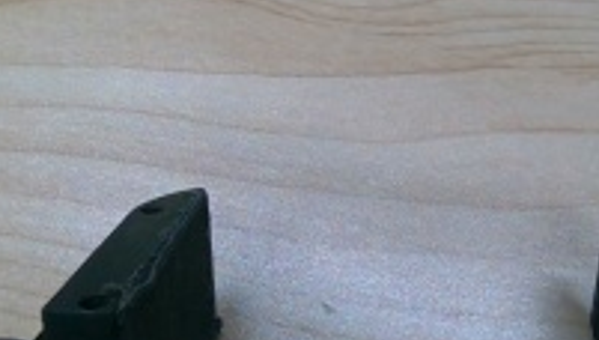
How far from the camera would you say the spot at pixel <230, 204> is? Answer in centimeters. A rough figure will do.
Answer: Approximately 12 cm.
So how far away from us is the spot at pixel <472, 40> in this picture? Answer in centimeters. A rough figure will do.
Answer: That's 14 cm.
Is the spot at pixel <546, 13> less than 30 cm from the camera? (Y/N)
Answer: Y
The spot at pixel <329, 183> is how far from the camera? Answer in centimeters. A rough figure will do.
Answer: The camera is 12 cm from the spot at pixel <329, 183>.
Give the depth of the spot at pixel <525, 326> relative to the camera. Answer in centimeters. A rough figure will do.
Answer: It's 10 cm away.
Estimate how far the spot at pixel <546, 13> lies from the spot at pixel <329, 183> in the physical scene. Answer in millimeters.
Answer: Close to 63 mm.
